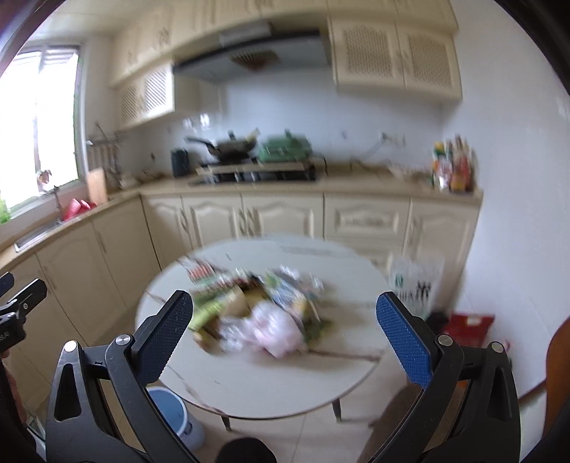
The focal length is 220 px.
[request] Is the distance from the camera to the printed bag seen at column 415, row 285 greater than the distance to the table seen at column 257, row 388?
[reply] yes
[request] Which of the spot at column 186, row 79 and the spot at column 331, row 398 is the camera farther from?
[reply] the spot at column 186, row 79
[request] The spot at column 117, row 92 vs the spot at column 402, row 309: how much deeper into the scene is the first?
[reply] 47.7 inches
